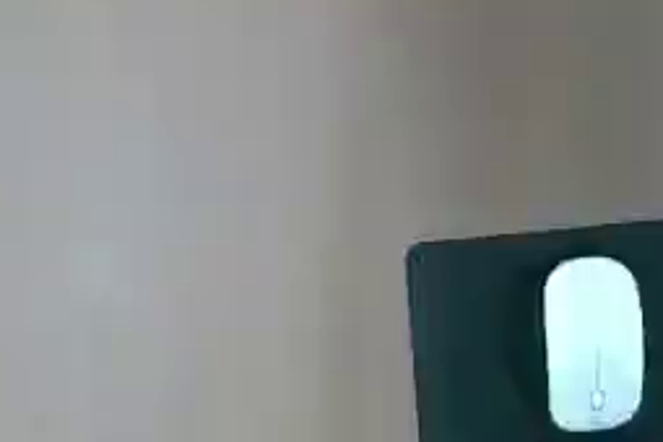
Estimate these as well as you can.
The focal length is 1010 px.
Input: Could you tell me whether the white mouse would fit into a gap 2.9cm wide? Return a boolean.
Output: False
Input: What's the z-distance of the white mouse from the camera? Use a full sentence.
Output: The depth of the white mouse is 60.0cm.
